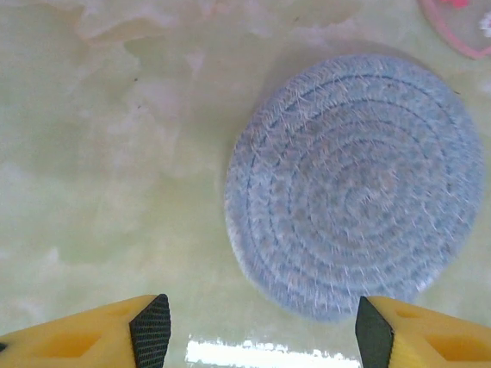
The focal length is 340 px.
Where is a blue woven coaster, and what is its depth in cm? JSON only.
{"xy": [355, 183], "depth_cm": 13.2}
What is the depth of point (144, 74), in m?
0.122
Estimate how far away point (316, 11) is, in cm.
12.5
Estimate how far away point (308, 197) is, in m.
0.131
